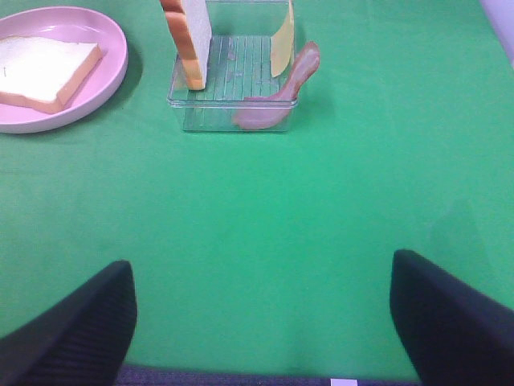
<question>Tell the distance of the fingers tips to the bread slice at (43,70).
1. 26.4 centimeters
2. 44.1 centimeters</question>
<answer>2</answer>
